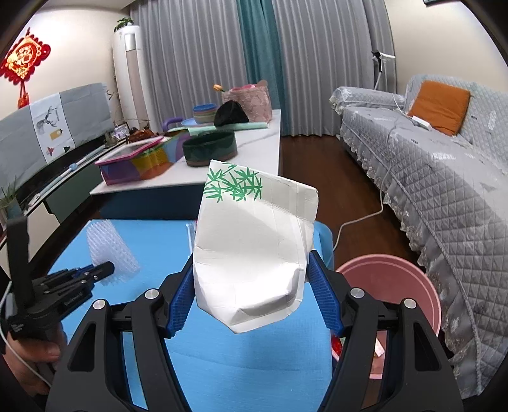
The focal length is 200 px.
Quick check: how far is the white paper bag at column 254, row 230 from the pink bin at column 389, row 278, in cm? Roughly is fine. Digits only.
39
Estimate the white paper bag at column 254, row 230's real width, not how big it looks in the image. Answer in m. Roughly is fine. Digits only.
0.06
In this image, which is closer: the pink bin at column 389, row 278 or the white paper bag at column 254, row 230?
white paper bag
